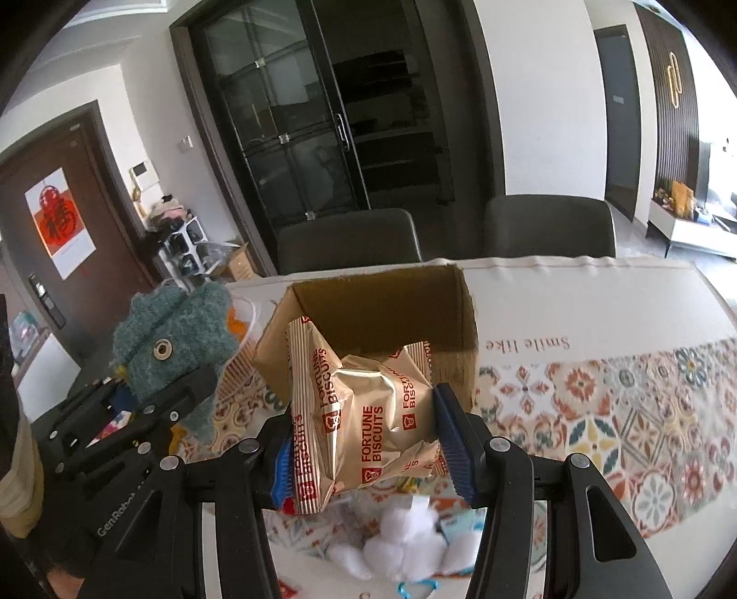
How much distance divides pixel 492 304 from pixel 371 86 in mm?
3302

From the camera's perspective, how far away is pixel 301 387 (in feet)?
0.298

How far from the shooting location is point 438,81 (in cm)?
105.2

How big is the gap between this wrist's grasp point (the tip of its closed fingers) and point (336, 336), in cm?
32.2

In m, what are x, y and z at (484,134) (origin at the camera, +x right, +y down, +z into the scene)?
(0.562, -0.918, 1.129)

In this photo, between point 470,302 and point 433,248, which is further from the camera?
point 433,248

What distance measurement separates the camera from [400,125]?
2740 millimetres

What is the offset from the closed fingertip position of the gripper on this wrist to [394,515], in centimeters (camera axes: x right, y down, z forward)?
(1.9, 15.2, 9.3)

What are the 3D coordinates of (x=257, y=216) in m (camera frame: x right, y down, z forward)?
(-0.755, -0.657, 1.666)

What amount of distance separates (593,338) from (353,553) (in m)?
0.466

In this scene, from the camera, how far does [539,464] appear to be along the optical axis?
66 millimetres

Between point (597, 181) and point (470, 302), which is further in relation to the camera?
point (597, 181)

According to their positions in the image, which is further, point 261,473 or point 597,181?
point 597,181

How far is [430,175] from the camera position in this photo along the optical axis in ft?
9.503

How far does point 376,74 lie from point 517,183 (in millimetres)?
2510

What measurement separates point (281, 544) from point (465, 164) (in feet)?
5.569

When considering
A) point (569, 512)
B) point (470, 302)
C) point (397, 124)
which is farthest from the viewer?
point (397, 124)

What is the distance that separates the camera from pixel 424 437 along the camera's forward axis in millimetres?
101

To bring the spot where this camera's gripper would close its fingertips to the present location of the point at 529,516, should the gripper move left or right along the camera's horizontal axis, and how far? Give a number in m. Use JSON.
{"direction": "right", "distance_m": 0.034}

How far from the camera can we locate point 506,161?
1.089 m

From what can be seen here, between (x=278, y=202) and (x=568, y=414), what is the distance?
5.804 feet

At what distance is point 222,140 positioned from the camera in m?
1.298

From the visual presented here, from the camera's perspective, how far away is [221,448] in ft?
1.249

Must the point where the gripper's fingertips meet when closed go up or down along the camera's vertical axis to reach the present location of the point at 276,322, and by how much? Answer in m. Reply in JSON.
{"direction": "up", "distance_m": 0.030}

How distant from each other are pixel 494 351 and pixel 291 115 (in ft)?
4.981

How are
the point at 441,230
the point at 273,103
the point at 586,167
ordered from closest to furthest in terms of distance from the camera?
1. the point at 586,167
2. the point at 273,103
3. the point at 441,230

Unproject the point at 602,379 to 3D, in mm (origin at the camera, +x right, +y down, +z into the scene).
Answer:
(343, 93, 313)
